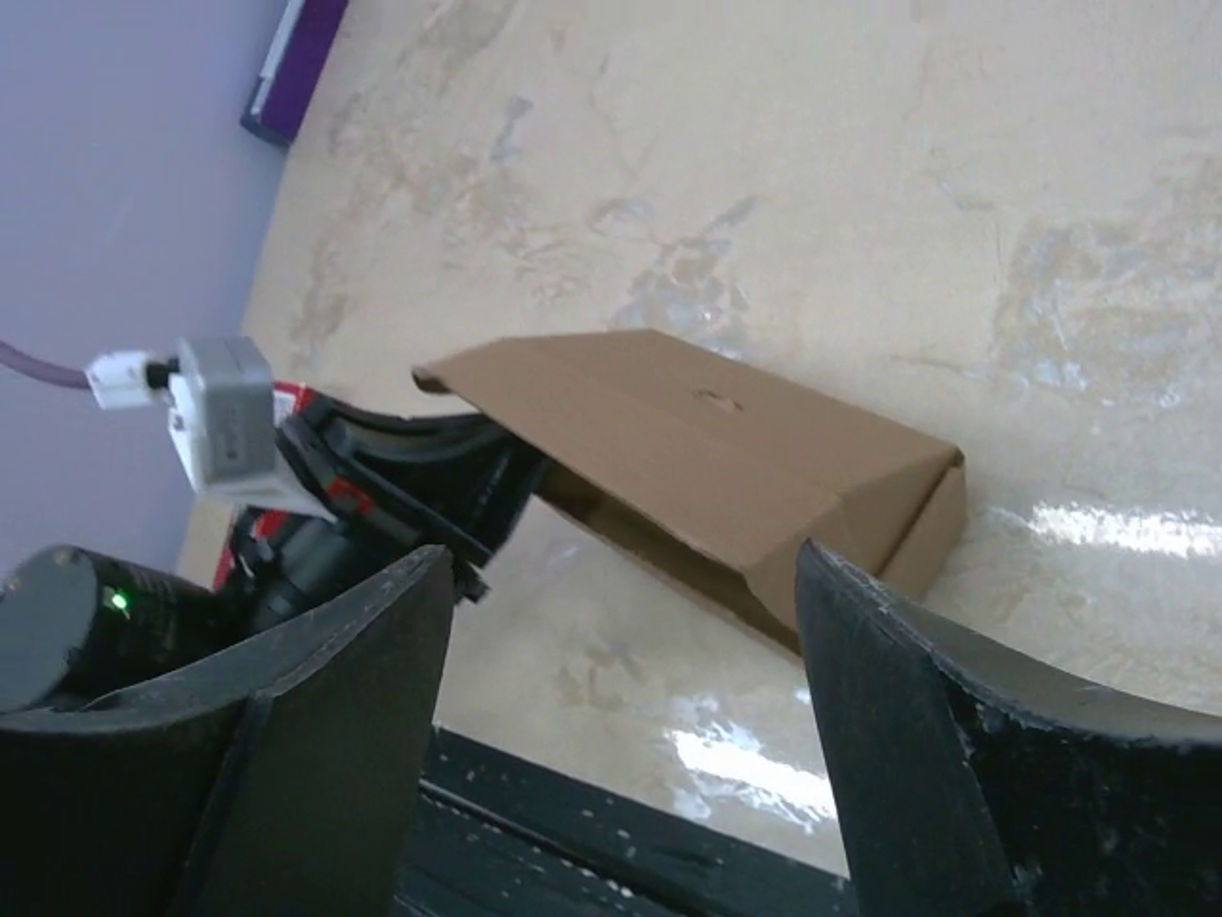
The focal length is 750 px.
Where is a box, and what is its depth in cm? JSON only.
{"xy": [701, 463], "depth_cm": 24.7}
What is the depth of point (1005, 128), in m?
0.35
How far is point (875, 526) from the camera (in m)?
0.26
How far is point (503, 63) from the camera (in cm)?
60.2
